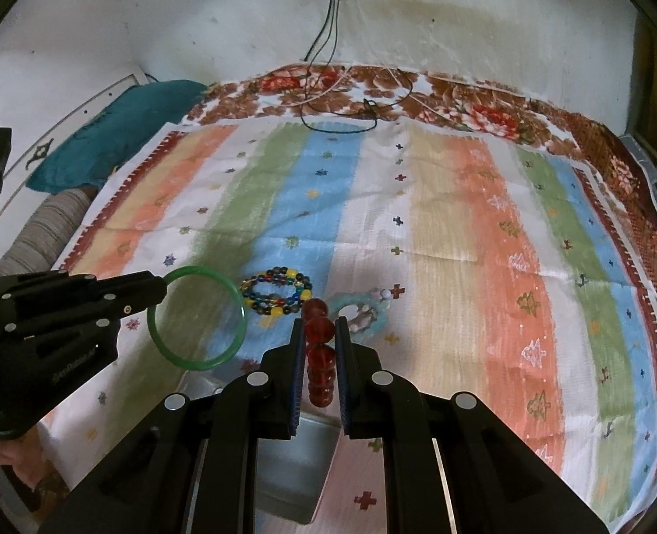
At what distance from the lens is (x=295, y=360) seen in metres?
0.09

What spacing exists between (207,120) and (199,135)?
0.10 metres

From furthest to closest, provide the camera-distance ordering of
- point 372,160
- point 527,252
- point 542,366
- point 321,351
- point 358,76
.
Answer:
point 358,76, point 372,160, point 527,252, point 542,366, point 321,351

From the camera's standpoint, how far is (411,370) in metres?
0.25

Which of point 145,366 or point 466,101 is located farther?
point 466,101

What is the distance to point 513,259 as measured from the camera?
0.33 meters

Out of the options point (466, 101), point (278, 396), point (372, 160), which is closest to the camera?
point (278, 396)

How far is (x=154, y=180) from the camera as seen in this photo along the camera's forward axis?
1.698ft

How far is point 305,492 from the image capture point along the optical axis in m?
0.18

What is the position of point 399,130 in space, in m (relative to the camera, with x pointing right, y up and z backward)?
(0.163, 0.311, -0.545)

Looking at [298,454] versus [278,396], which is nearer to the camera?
[278,396]

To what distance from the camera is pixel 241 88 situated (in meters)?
0.76

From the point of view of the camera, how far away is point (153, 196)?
1.569 feet

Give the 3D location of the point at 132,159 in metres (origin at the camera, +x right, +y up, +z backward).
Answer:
(-0.563, 0.308, -0.578)

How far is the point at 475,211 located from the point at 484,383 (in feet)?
0.89

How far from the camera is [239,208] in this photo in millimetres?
424

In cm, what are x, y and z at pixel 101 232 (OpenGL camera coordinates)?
(-48.7, 7.2, -42.4)

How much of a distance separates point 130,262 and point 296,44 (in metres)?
0.85

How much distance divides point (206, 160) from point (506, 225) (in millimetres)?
616

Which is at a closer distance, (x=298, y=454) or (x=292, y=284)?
(x=298, y=454)

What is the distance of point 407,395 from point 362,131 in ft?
1.97

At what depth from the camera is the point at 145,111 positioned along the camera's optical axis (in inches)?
24.14

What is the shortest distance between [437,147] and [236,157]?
1.426 ft
